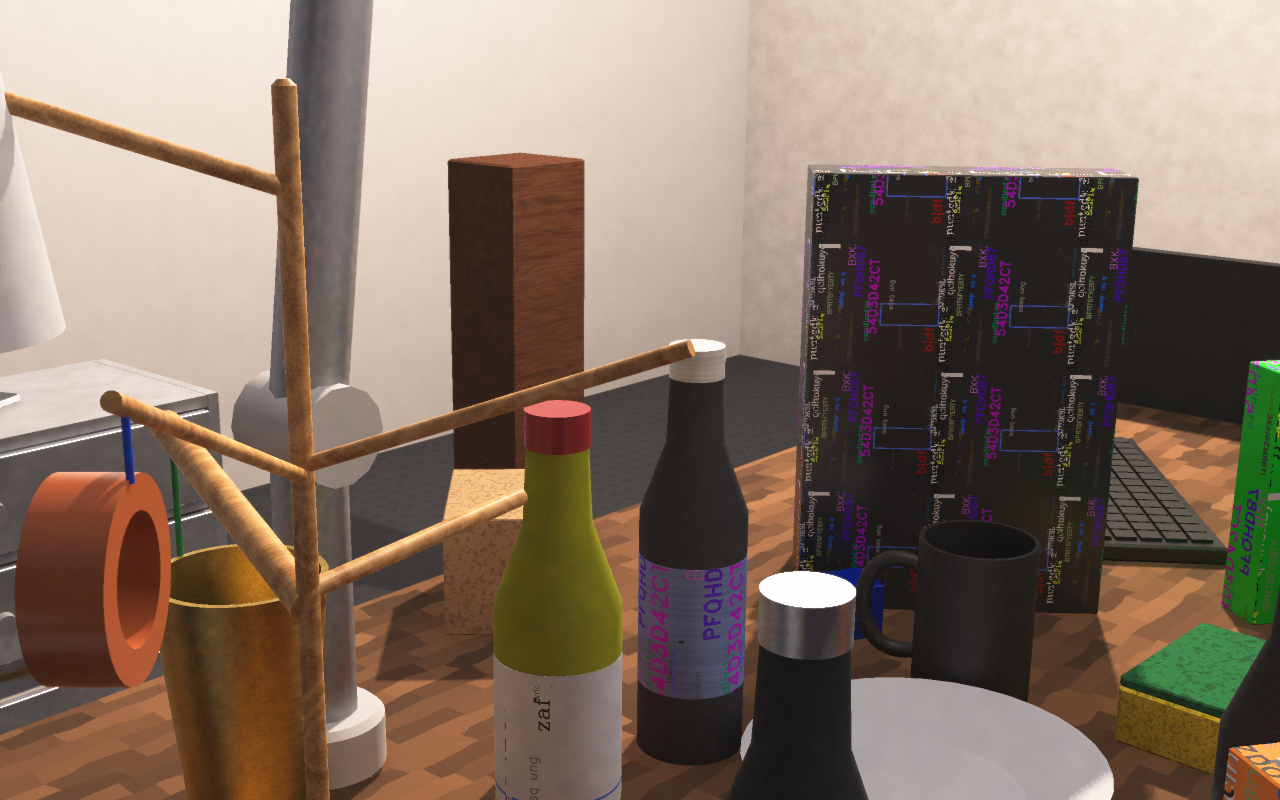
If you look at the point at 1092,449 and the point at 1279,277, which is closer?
the point at 1092,449

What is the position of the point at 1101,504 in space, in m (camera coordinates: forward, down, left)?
(1.024, 0.071, -0.314)

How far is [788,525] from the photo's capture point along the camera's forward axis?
1216mm

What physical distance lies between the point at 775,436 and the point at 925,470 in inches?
121.95

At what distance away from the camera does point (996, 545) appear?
926 millimetres

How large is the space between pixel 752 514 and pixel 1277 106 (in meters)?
3.09

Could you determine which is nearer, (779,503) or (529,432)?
(529,432)

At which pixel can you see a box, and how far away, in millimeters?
(961,364), 1002 millimeters

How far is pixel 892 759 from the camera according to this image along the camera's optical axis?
831mm

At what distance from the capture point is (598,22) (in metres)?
4.27

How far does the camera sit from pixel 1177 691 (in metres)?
0.83

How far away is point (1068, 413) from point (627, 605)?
32.8 centimetres

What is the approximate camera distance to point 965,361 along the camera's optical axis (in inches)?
39.43

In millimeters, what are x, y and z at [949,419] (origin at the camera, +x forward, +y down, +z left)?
(1012, 13, -208)

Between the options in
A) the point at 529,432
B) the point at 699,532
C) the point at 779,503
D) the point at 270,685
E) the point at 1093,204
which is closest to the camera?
the point at 270,685

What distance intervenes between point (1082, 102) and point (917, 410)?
338.7cm

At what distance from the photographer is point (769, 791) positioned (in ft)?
1.54

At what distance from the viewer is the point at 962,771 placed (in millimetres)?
819
